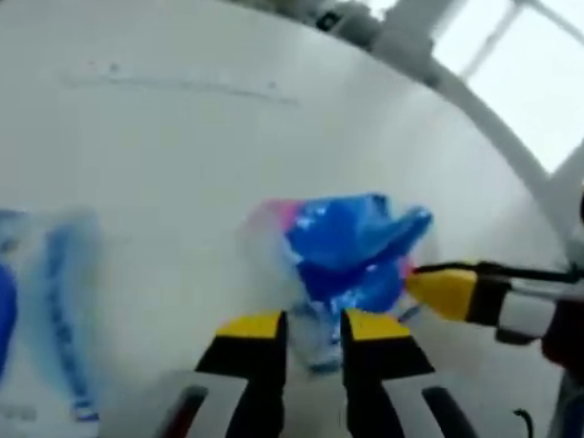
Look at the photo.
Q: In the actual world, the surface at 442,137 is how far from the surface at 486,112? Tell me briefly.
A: Just about 177.9 centimeters.
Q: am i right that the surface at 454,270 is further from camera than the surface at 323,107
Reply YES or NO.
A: NO
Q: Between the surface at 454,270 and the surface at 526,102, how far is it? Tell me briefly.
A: Straight line: 237.4 centimeters.
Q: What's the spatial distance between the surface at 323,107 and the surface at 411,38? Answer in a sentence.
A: They're about 123.5 centimeters apart.
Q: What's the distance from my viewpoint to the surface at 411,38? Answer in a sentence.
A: Its depth is about 107.4 centimeters.
